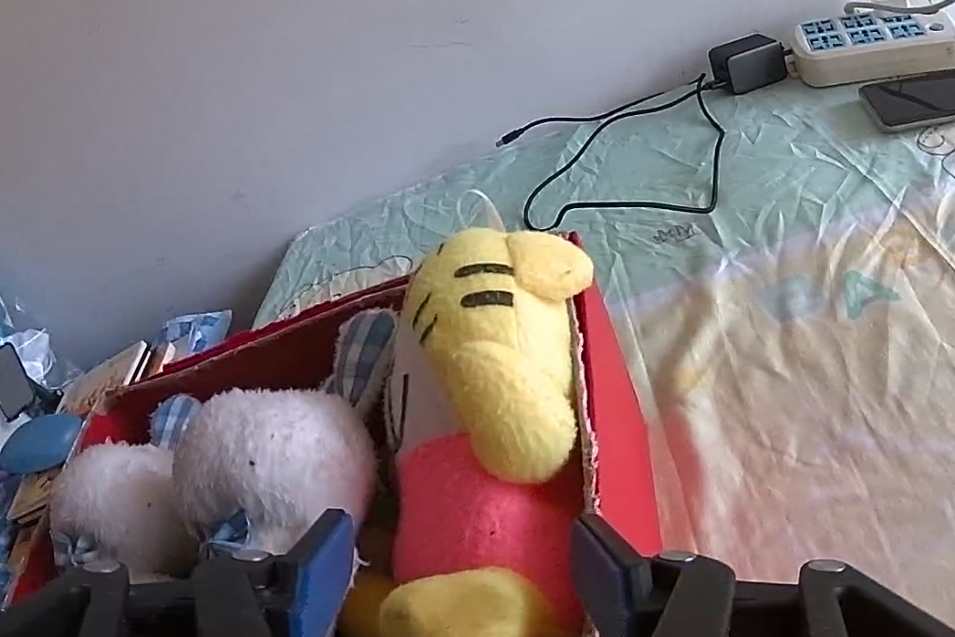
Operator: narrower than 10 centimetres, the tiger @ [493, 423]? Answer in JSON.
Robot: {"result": true}
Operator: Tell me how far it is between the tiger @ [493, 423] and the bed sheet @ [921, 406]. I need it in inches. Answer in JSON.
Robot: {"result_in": 10}
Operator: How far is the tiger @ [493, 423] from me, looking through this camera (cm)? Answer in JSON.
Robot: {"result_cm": 20}
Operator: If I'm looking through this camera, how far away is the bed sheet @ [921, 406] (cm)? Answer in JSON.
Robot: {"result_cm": 29}
